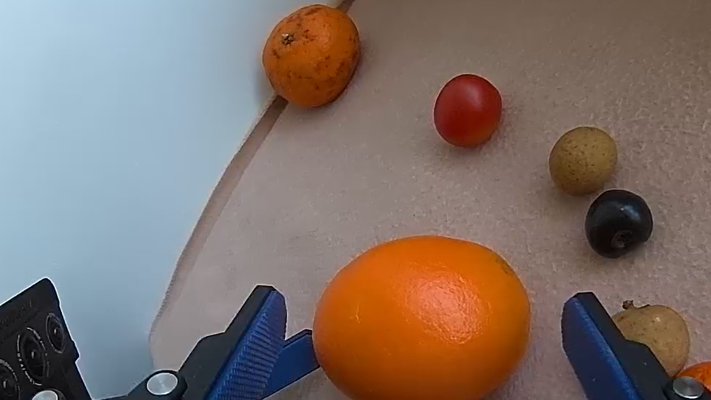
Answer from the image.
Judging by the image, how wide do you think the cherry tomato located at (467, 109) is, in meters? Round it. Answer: Approximately 0.03 meters.
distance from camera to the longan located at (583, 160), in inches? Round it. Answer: Approximately 6 inches.
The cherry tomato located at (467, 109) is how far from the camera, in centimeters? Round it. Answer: Approximately 19 centimeters.
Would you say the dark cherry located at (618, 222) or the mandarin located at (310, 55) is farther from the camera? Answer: The mandarin.
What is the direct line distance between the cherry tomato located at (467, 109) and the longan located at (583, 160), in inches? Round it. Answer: Approximately 2 inches.
